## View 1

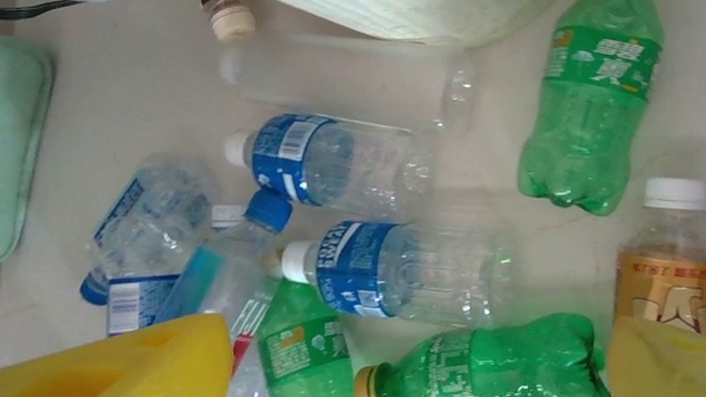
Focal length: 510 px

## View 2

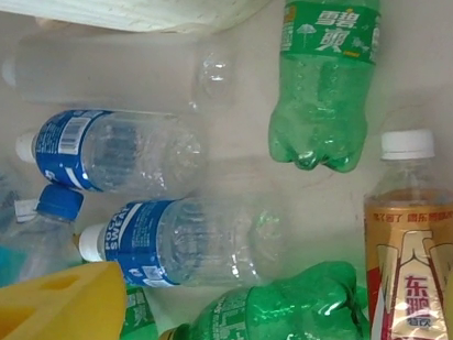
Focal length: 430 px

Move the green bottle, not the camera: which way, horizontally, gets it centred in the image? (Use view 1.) Left
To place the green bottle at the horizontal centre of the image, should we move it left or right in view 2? Left
